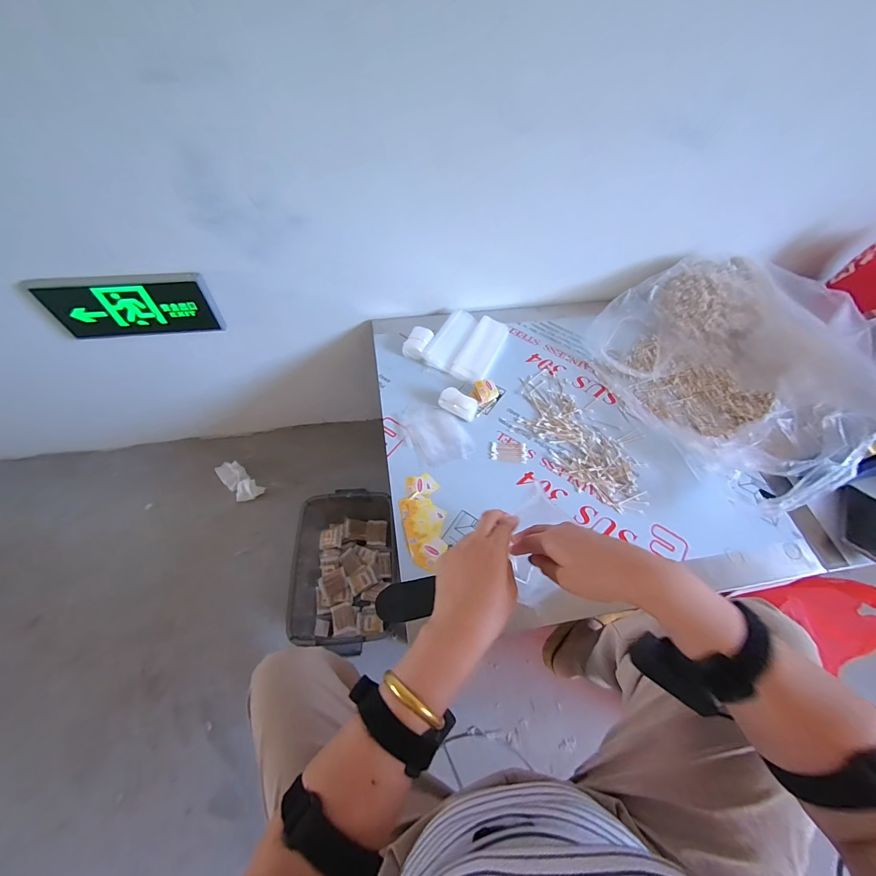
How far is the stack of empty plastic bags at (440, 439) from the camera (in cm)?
81.5
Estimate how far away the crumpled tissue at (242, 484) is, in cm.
120.6
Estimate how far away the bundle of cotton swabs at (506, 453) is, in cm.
79.0
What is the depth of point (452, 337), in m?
0.916
